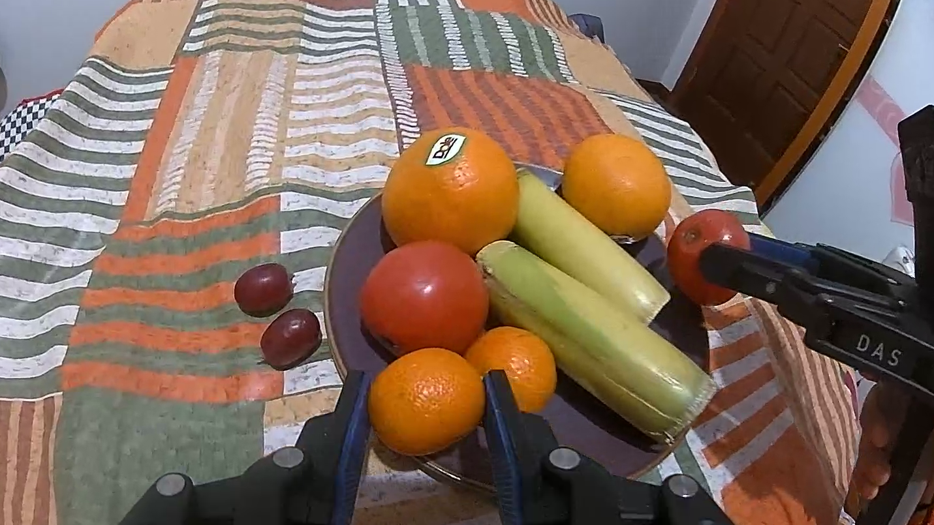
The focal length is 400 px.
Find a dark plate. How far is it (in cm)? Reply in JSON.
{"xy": [591, 428], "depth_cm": 15.5}
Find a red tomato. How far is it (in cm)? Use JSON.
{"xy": [425, 297], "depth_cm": 13.9}
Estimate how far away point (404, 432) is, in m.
0.10
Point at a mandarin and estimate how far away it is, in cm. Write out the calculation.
Pixel: (519, 362)
Edge pixels: (485, 333), (553, 394)
Span in the image = √((553 - 485)² + (394 - 333)²) = 91 px
True span ≈ 3.4 cm
Distance from the camera = focal length · true span / span in the image = 400 · 3.4 / 91 = 14.9 cm
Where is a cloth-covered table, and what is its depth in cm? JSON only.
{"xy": [200, 154], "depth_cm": 22.7}
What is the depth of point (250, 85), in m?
0.27
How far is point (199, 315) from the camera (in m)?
0.17
